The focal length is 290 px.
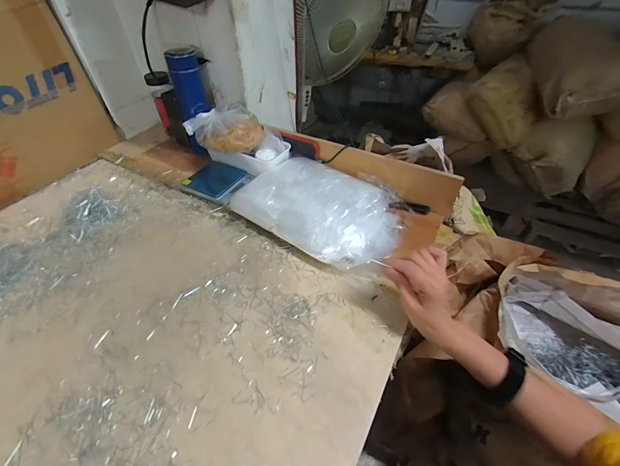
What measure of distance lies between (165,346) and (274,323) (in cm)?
14.7

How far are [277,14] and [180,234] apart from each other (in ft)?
1.723

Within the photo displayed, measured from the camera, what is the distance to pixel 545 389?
0.343 m

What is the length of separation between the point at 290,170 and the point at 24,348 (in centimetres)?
48.4

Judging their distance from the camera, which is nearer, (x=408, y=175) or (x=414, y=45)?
(x=408, y=175)

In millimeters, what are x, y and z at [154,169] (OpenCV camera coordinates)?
(-359, -147, 671)

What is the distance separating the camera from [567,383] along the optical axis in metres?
0.474

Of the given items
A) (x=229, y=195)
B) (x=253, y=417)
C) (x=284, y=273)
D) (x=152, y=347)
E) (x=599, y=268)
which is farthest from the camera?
(x=599, y=268)

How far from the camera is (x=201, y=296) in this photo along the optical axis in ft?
1.435

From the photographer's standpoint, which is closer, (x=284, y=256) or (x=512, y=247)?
(x=284, y=256)

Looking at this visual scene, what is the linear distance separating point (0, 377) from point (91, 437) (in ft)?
0.533

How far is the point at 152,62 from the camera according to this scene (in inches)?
26.03

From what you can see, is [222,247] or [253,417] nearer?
[253,417]

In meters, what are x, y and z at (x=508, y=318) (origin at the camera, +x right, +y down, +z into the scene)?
(0.414, 0.177, 0.606)

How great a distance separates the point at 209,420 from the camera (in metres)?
0.327

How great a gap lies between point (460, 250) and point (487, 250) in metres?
0.070

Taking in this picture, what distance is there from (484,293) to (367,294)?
0.223m

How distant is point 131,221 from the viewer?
55.8cm

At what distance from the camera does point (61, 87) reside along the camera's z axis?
0.615 meters

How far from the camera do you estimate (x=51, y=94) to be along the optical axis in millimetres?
603

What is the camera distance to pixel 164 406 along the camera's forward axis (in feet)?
1.108

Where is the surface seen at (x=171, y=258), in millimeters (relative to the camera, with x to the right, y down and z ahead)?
(-239, 43, 502)

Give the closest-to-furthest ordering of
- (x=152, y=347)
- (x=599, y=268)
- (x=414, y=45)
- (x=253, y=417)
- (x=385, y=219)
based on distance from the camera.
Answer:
(x=253, y=417), (x=152, y=347), (x=385, y=219), (x=599, y=268), (x=414, y=45)
